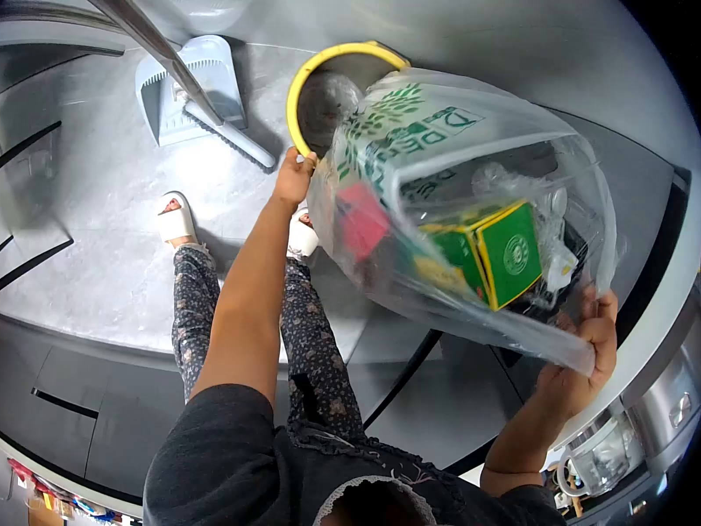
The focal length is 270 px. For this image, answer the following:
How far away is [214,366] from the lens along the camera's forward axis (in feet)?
0.700

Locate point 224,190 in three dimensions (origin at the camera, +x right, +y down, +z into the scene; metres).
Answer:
(-0.362, -0.218, 0.710)

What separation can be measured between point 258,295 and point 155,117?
0.645 meters

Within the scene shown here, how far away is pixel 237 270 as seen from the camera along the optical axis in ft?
0.973

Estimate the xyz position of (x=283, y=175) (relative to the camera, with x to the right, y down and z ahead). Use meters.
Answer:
(-0.103, -0.140, 0.404)

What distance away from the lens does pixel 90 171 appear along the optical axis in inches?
20.88

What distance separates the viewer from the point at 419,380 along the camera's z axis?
2.214 ft

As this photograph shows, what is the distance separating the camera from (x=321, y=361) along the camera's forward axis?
1.768ft

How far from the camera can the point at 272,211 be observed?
36.5 cm

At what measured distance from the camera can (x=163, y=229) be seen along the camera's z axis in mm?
667

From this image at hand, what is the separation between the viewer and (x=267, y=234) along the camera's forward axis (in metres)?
0.331

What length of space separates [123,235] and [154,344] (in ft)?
1.791

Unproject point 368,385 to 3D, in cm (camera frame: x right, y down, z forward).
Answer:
(7.4, 43.9, 89.9)

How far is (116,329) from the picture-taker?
874mm
